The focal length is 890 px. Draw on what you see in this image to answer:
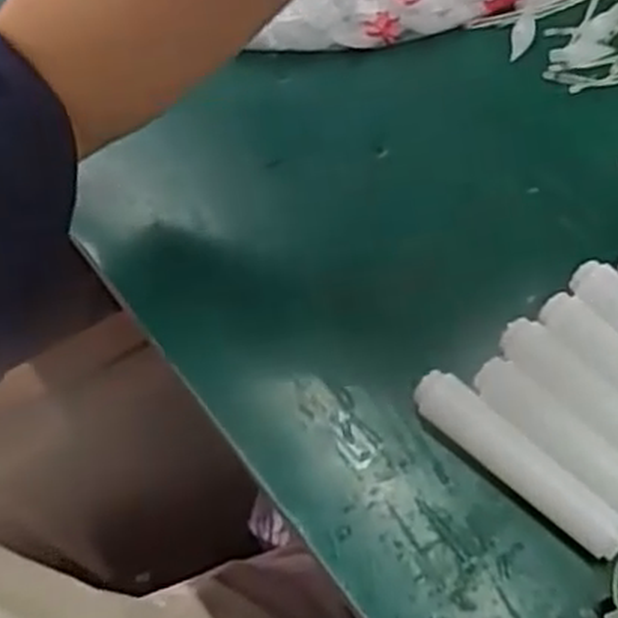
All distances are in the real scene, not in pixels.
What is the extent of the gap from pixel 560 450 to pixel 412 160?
0.162 metres

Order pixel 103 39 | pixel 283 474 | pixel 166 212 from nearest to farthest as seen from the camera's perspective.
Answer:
pixel 103 39 < pixel 283 474 < pixel 166 212

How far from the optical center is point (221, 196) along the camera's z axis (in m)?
0.436

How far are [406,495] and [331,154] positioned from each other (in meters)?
0.178

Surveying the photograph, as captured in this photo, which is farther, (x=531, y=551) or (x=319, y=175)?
(x=319, y=175)

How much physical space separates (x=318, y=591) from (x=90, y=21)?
0.389 meters

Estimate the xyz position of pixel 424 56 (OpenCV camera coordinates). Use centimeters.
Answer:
(6.1, -13.3, 46.3)

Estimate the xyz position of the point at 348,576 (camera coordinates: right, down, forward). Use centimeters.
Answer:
(1.4, 9.7, 33.5)

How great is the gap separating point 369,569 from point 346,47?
26.9cm

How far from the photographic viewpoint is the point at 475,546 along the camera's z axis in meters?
0.332

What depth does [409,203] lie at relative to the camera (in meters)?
0.419

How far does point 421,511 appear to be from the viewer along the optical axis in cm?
34.1

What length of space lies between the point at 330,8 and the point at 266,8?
166 mm

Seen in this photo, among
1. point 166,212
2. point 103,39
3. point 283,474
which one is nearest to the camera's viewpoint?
point 103,39

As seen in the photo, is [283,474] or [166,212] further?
[166,212]

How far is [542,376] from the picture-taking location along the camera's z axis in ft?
1.147

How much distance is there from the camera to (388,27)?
46.0cm

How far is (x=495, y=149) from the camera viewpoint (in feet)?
1.394

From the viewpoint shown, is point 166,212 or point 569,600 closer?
point 569,600

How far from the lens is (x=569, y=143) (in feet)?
1.375

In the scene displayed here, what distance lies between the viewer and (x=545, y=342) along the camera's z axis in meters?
0.356

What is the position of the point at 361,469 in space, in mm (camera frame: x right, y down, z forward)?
(20, 62, 352)

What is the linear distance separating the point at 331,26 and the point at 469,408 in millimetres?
227
